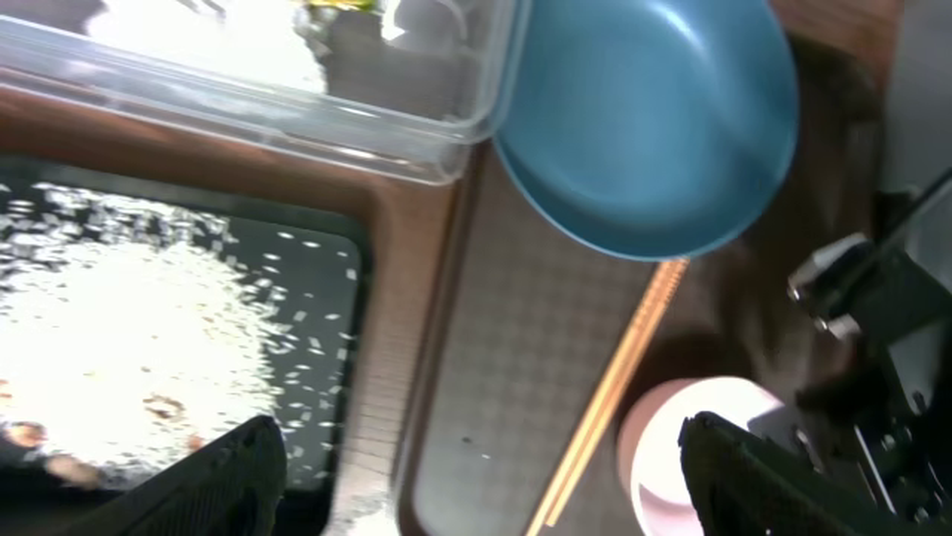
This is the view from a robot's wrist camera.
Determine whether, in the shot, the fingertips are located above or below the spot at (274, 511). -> above
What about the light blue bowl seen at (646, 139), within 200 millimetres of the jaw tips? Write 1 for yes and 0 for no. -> 0
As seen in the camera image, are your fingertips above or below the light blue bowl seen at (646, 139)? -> below
